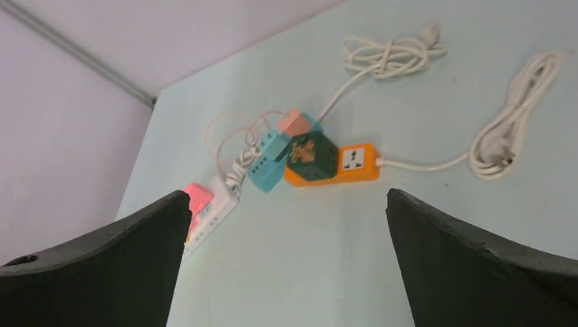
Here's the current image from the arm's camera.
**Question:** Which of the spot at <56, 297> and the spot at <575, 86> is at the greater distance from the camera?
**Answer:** the spot at <575, 86>

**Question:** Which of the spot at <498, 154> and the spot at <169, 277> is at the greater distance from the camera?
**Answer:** the spot at <498, 154>

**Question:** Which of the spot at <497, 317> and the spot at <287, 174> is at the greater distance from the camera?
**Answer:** the spot at <287, 174>

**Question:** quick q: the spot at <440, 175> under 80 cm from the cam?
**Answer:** yes

